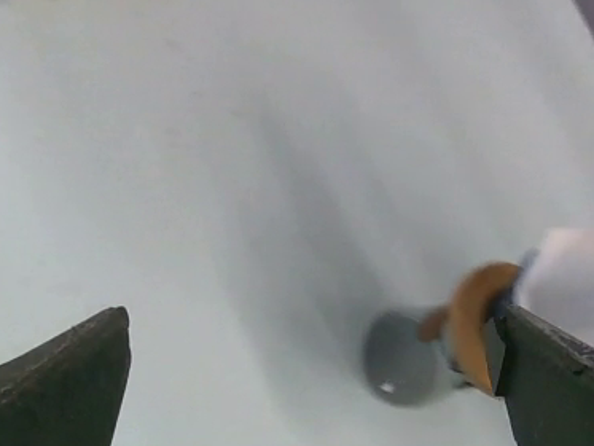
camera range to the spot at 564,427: 10.6 centimetres
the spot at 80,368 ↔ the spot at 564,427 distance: 8.9 centimetres
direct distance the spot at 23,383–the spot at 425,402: 50.0 centimetres
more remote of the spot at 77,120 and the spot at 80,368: The spot at 77,120
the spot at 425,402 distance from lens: 55.2 centimetres
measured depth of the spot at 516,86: 73.9 centimetres
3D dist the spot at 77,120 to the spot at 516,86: 50.3 centimetres
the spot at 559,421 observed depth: 10.8 centimetres
